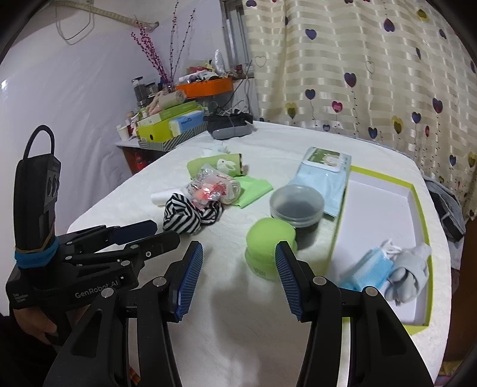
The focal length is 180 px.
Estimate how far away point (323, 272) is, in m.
0.193
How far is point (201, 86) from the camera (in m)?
0.750
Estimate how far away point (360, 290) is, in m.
0.124
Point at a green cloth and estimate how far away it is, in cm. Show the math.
Location: (229, 164)
Endpoints: (186, 166), (241, 165)
Span in the image = √((241 - 186)² + (166 - 165)²) = 55 px
Real span ≈ 11.0 cm
Distance from the camera = focal length × real span / span in the image = 180 × 11.0 / 55 = 36.0 cm
